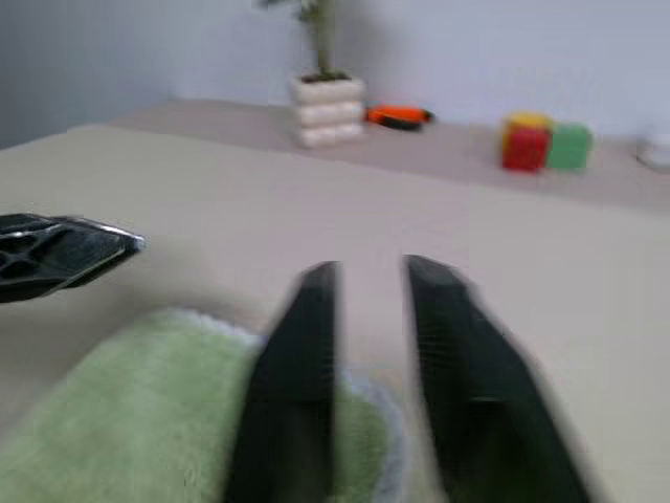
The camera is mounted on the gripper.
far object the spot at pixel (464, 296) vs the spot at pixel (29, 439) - the spot at pixel (29, 439)
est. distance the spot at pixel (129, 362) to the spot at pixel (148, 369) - 1.3 centimeters
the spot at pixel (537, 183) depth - 41.2 centimeters
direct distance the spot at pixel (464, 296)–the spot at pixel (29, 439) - 20.3 centimeters
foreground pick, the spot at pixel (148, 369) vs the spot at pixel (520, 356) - the spot at pixel (520, 356)
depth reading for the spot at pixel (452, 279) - 8.4 centimeters
